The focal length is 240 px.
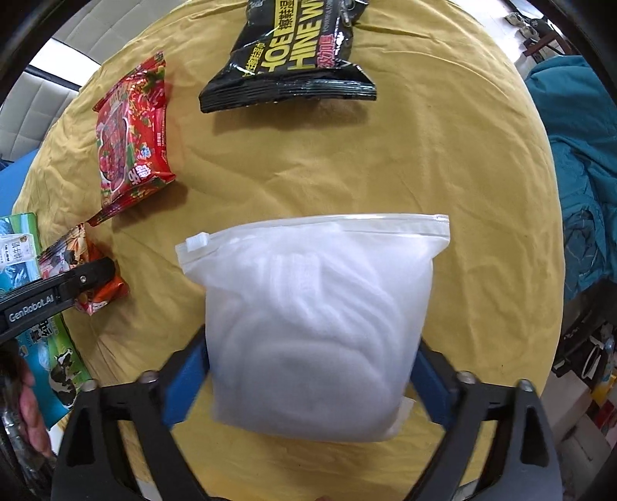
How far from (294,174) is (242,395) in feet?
0.351

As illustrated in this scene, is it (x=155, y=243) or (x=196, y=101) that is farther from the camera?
(x=155, y=243)

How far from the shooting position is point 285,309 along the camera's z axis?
8.4 centimetres

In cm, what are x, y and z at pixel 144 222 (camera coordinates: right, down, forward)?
(-11.0, -2.7, 13.3)

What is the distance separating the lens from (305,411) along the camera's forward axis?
0.083 metres

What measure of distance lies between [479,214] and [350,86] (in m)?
0.092

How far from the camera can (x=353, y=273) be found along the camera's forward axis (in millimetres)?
85

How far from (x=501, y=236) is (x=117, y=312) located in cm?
28.6

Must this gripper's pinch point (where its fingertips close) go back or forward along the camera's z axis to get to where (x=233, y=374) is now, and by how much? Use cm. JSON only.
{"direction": "back", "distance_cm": 4.1}

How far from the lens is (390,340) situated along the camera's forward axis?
84 mm

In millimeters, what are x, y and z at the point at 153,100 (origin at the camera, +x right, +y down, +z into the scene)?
(-104, -110, 107)

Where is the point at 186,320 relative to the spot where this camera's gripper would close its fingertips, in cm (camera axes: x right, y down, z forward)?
(-8.3, 0.2, 1.3)

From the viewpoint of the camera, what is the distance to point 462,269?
0.360 ft

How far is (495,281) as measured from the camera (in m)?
0.107

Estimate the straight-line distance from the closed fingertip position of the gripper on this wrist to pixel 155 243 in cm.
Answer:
11.3

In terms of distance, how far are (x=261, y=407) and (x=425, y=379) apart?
6.9cm

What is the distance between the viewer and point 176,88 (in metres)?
0.110

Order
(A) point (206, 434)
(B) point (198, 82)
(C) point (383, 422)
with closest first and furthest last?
(C) point (383, 422) < (B) point (198, 82) < (A) point (206, 434)

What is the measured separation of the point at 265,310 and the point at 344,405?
0.049 m

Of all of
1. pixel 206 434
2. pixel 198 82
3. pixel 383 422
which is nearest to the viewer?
pixel 383 422

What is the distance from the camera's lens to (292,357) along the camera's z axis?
8.3cm

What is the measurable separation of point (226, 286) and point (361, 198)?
0.246 ft

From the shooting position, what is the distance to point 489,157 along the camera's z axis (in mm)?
93

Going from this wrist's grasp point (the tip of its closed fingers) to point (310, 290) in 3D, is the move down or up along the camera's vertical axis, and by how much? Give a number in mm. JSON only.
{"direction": "up", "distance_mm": 26}

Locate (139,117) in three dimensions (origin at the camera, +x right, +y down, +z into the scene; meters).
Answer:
(-0.105, -0.091, 0.100)

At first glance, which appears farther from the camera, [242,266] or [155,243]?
[155,243]

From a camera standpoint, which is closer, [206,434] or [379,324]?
[379,324]
